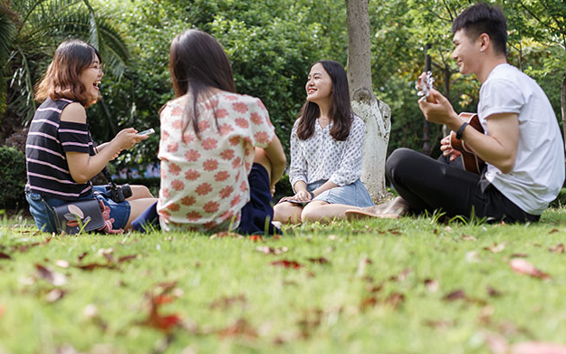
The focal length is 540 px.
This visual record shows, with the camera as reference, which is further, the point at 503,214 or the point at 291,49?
the point at 291,49

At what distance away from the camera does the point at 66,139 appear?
13.4ft

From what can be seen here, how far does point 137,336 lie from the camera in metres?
1.52

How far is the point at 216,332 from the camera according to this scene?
5.19ft

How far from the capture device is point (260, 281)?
7.08 ft

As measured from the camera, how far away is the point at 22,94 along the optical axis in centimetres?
1312

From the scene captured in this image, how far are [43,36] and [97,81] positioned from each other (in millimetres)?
10414

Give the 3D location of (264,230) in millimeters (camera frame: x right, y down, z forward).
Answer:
(-125, 370, 3738)

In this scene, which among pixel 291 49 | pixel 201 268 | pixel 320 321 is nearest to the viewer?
pixel 320 321

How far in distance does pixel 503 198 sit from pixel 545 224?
14.8 inches

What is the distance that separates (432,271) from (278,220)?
329cm

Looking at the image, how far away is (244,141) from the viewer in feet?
11.5

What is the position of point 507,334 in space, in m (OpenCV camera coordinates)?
(0.66, 0.46, 1.58)

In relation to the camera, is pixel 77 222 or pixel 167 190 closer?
pixel 167 190

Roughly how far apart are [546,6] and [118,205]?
9467 mm

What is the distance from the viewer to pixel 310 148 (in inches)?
233

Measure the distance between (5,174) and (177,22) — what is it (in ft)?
17.9

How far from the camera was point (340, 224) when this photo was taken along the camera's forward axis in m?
4.50

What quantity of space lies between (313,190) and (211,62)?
259 cm

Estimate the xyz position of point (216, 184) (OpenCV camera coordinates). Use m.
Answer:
(-0.42, 0.05, 3.44)

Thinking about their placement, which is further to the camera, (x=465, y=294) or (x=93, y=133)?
(x=93, y=133)

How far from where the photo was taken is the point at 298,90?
1441 cm

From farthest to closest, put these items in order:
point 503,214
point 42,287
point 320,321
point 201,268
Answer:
1. point 503,214
2. point 201,268
3. point 42,287
4. point 320,321
